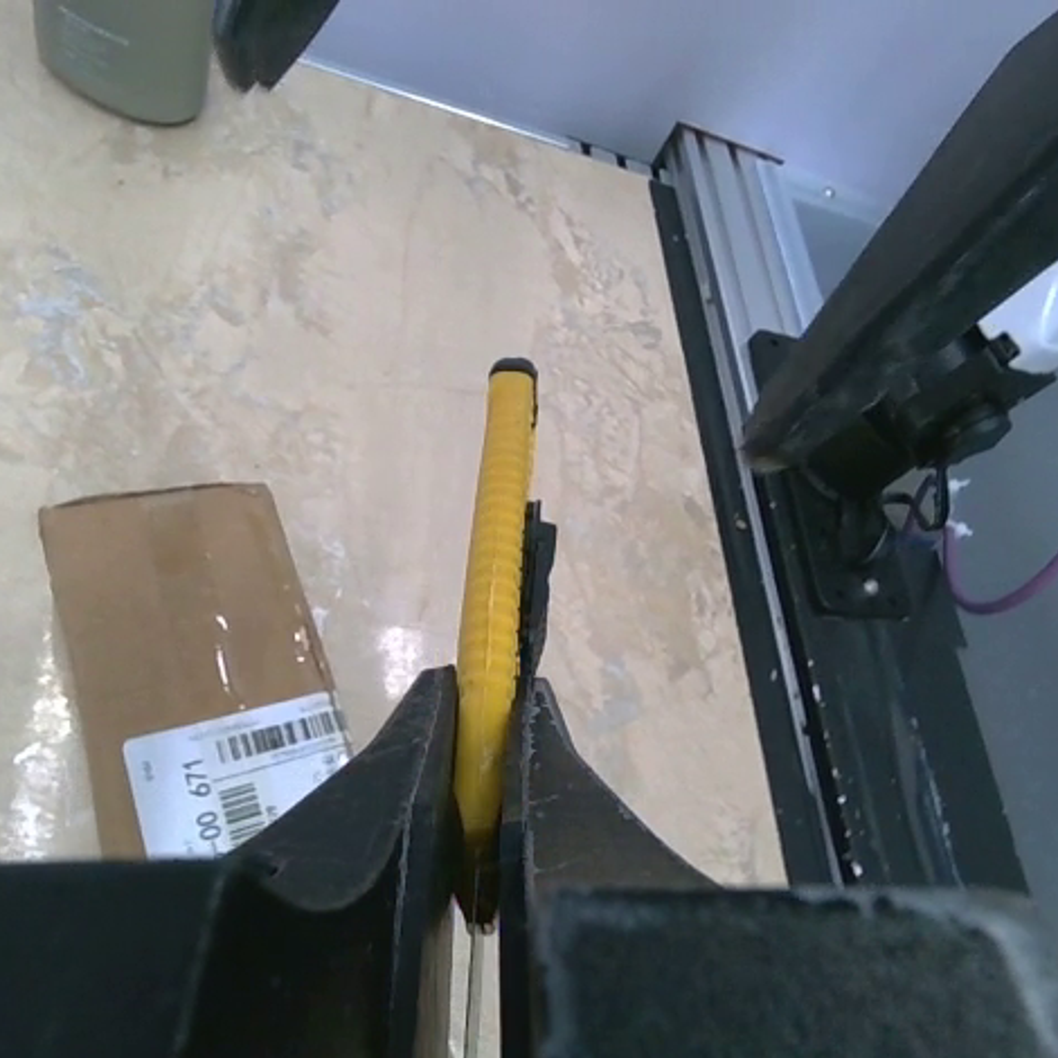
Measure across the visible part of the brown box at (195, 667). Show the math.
True span ≈ 7.6 cm
Endpoints: (73, 691), (318, 643)
Apparent span = sqrt((318 - 73)^2 + (691 - 643)^2) = 250 px
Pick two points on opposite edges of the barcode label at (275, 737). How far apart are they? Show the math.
True span ≈ 3.8 cm
Endpoints: (217, 753), (336, 721)
Apparent span = sqrt((336 - 217)^2 + (753 - 721)^2) = 123 px
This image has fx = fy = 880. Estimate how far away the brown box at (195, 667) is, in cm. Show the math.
Distance = focal length * true span / apparent span = 880 * 7.6 / 250 = 26.8 cm
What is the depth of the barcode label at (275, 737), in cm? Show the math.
Distance = focal length * true span / apparent span = 880 * 3.8 / 123 = 27.2 cm
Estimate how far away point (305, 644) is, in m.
0.30
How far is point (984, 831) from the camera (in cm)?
46.5
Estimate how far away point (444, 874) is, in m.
0.10
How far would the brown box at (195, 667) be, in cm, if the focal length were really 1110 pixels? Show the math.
Distance = focal length * true span / apparent span = 1110 * 7.6 / 250 = 33.7 cm
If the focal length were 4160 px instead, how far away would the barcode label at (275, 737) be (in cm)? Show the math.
Distance = focal length * true span / apparent span = 4160 * 3.8 / 123 = 128.5 cm
